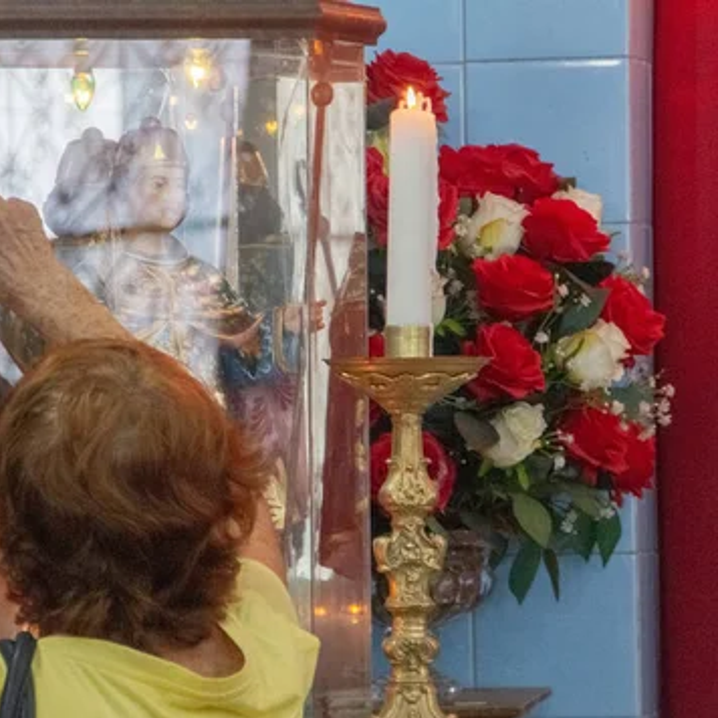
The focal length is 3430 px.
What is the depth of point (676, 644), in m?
4.239
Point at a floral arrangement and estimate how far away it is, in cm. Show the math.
Location: (533, 343)
Edge pixels: (428, 65), (557, 593)
Size in the image = sqrt((557 - 428)^2 + (593 - 65)^2) = 544 px
True size ≈ 63.1 cm
Distance = focal length * true size / size in the image = 3430 * 63.1 / 544 = 397.9 cm
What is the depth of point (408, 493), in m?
3.291
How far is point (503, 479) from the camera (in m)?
4.007
